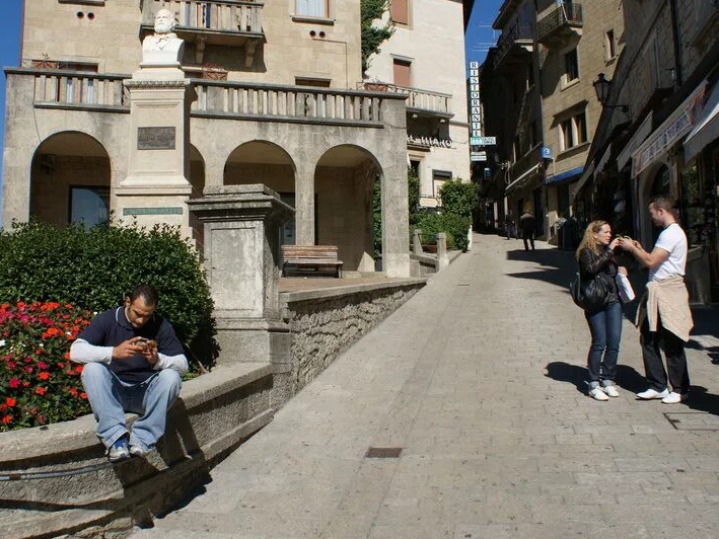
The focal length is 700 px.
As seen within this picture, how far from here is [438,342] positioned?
32.6 ft

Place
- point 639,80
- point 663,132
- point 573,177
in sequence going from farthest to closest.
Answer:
point 573,177, point 639,80, point 663,132

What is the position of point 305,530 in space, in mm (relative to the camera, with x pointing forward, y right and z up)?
(4313, -337, -1613)

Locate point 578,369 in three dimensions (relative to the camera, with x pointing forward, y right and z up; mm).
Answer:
(7976, 2420, -1108)

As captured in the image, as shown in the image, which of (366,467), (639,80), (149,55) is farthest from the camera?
(639,80)

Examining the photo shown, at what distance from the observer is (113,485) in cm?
415

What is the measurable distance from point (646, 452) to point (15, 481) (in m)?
4.27

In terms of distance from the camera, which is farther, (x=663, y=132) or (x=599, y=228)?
(x=663, y=132)

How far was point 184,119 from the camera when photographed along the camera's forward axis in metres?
9.44

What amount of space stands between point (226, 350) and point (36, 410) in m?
2.69

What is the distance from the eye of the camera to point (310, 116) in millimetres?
17244

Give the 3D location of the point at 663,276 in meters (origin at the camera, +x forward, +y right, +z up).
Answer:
(6.52, 2.73, -0.06)

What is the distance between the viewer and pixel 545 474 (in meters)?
4.93

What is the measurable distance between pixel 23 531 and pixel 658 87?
16687 millimetres

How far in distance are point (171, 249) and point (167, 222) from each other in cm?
281

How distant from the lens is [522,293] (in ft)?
47.2

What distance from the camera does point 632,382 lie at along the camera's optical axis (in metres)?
7.34

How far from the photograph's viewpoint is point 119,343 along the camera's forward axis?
442cm

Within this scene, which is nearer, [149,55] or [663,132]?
[149,55]

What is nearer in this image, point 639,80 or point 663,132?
point 663,132

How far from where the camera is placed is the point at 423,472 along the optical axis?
5102 mm

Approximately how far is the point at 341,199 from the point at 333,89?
4.31 meters

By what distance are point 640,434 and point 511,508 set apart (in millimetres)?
1795
